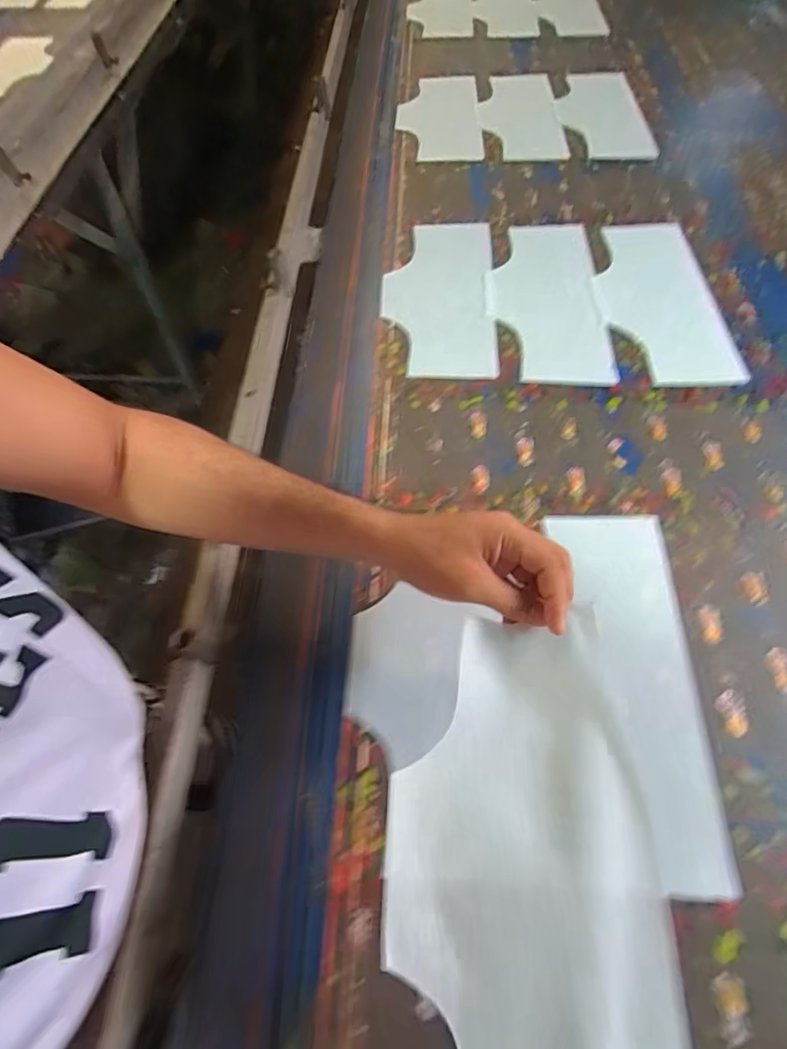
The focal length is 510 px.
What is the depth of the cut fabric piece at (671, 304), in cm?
67.8
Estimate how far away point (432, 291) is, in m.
0.688
